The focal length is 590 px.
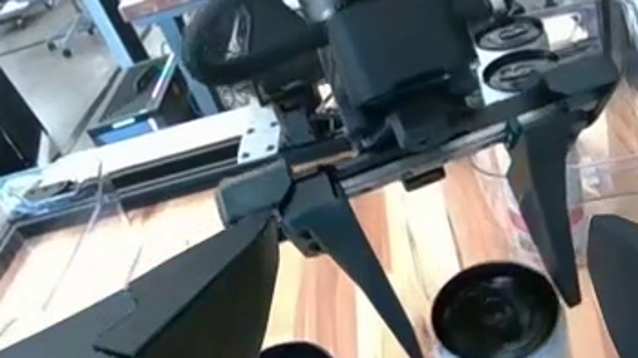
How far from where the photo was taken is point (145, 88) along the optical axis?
196.8cm

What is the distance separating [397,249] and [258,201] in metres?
0.30

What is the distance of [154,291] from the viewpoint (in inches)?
3.03

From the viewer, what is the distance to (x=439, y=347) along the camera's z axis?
0.25 metres

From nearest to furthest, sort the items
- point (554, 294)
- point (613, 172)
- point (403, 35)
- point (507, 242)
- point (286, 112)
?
point (403, 35), point (554, 294), point (613, 172), point (507, 242), point (286, 112)

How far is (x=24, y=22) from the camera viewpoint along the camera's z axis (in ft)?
15.80

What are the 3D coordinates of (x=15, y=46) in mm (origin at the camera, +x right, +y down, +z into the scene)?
(-2294, -1017, 4721)

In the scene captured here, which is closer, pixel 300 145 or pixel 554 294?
pixel 554 294

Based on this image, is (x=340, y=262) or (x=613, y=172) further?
(x=613, y=172)

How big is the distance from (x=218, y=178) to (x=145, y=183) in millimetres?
104

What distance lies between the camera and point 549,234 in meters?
0.24

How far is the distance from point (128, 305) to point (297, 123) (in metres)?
0.61

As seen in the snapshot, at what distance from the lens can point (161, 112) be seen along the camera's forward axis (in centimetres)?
182.0

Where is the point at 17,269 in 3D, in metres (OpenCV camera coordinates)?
(-0.333, 0.099, 0.708)

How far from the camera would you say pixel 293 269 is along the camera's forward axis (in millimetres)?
552

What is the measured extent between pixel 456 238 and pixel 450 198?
56mm

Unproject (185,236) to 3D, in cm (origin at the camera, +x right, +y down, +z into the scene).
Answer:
(-13.8, 6.0, 65.0)

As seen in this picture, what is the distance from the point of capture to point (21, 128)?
2982 millimetres

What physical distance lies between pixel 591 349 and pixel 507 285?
0.582 ft

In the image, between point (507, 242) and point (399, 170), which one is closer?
point (399, 170)

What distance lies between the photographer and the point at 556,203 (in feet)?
0.79

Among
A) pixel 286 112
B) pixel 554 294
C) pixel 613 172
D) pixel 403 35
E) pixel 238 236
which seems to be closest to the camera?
pixel 238 236

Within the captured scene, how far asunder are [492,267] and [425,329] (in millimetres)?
201
